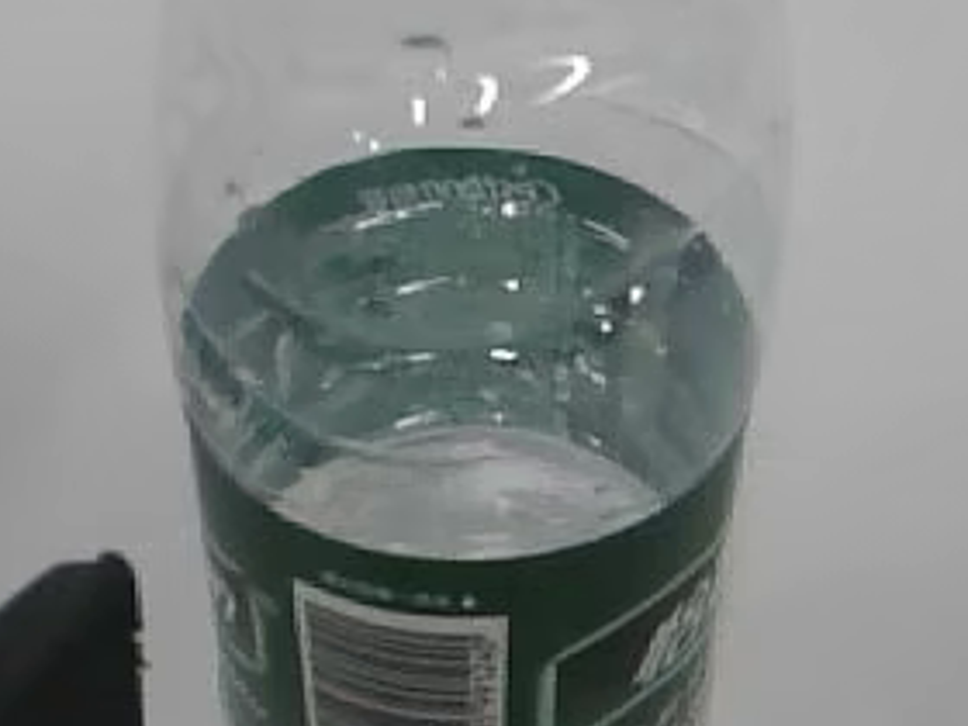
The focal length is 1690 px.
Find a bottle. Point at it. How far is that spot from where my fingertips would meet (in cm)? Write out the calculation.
Where the fingertips would meet: pixel (586, 614), depth ≈ 12.1 cm
Bottle: pixel (475, 88), depth ≈ 33.2 cm
Ahead = object depth - fingertip depth = 33.2 - 12.1 = 21.1 cm
Right of the fingertips ≈ -2.4 cm
Down from the fingertips ≈ -5.9 cm
Distance = √(ahead² + right² + down²) = √(21.1² + (-2.4)² + (-5.9)²) = 22.0 cm
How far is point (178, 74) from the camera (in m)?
0.332
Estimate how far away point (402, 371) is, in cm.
14.7
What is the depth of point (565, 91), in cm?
33.3
